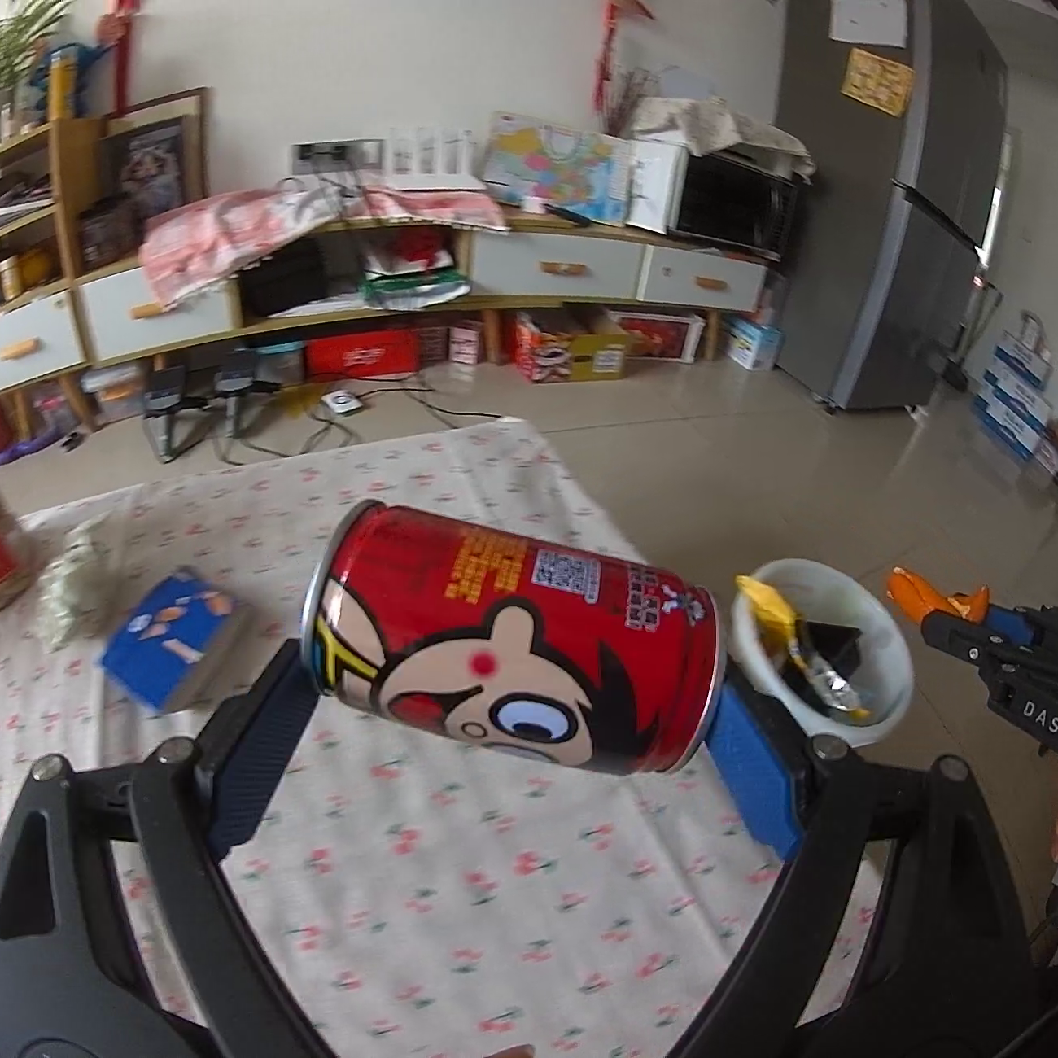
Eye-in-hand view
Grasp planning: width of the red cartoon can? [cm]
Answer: 4.6
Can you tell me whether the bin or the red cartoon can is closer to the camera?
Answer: red cartoon can
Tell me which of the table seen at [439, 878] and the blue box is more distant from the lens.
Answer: blue box
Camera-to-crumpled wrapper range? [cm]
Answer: 23.2
